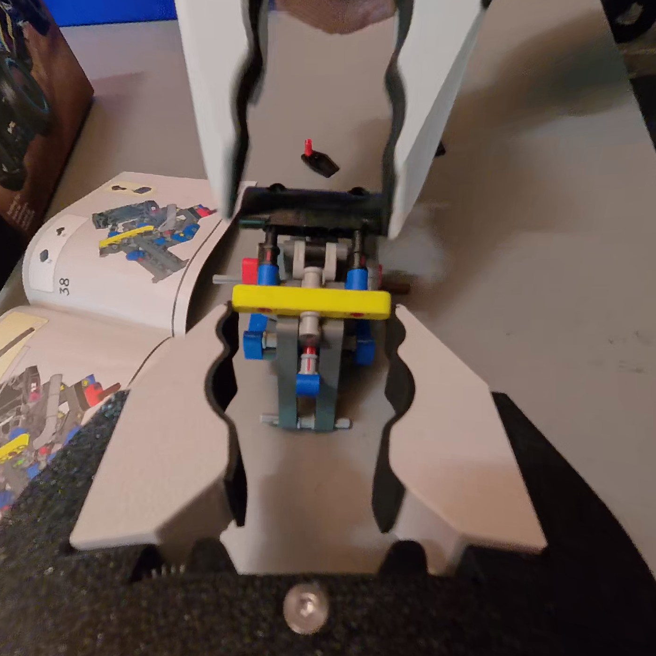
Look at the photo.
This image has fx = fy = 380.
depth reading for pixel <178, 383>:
9 cm
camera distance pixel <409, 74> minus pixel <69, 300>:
-9 cm
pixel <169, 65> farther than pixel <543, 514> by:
30 cm
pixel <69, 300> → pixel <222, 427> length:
18 cm
